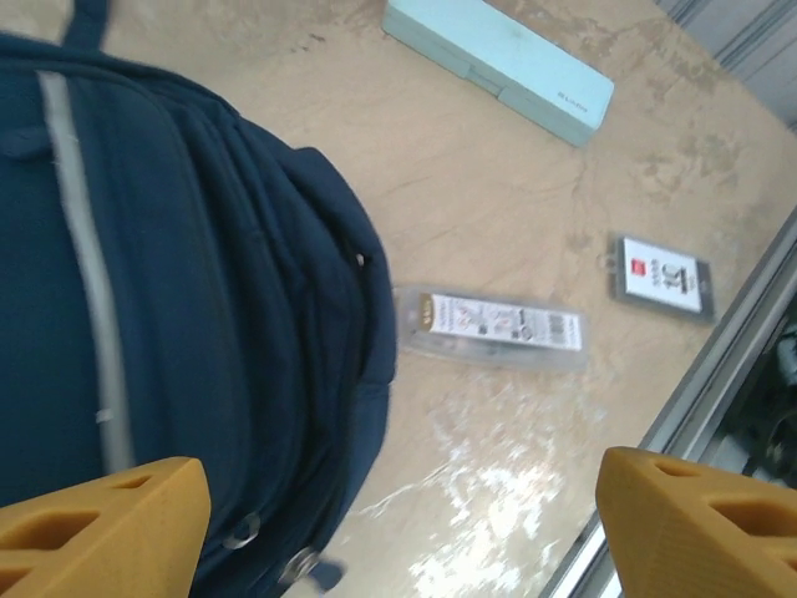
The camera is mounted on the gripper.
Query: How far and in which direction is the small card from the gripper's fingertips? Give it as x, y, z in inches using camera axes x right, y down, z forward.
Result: (7.9, -1.9, 10.6)
